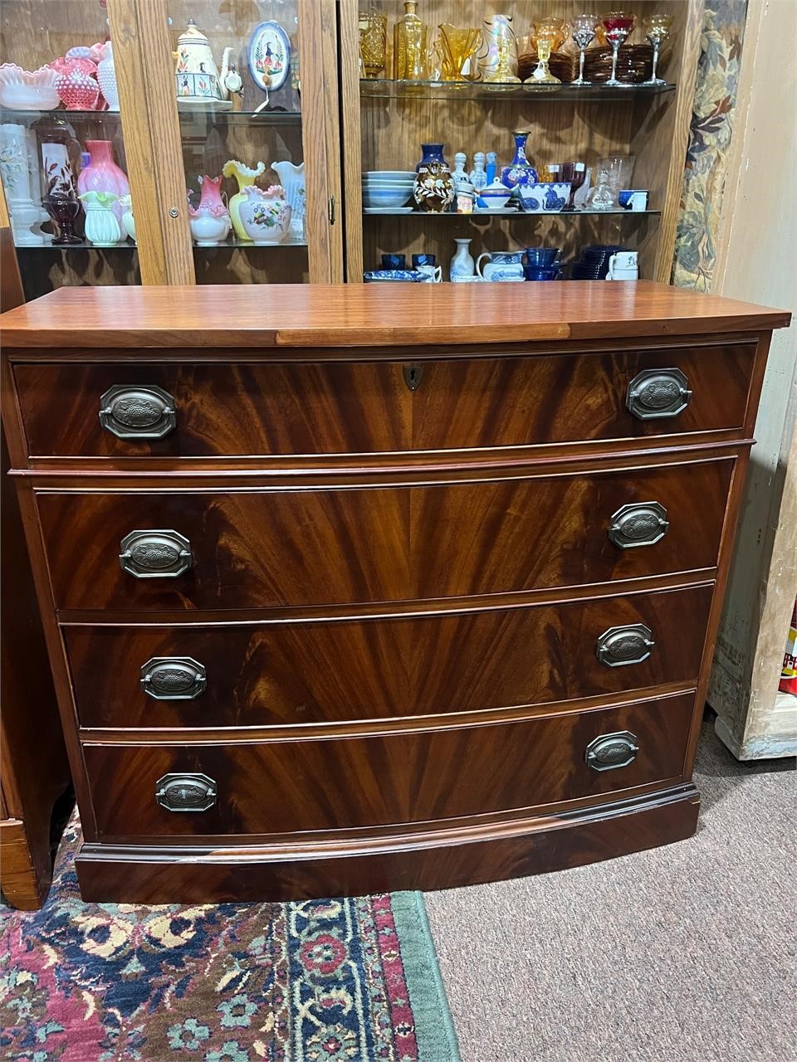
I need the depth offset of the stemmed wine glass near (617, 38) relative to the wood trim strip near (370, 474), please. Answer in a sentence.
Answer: Along the optical axis, the stemmed wine glass near (617, 38) is offset behind the wood trim strip near (370, 474) by 2.5 ft.
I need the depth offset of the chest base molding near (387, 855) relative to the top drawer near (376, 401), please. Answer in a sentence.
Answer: Along the optical axis, the chest base molding near (387, 855) is offset behind the top drawer near (376, 401) by 0.8 ft.
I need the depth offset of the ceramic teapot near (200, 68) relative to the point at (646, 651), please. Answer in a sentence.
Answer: Along the optical axis, the ceramic teapot near (200, 68) is offset behind the point at (646, 651) by 1.5 ft.
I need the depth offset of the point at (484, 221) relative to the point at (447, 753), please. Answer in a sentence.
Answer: Along the optical axis, the point at (484, 221) is offset behind the point at (447, 753) by 2.5 ft.
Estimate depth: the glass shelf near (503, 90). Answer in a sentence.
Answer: The glass shelf near (503, 90) has a depth from the camera of 8.0 ft.
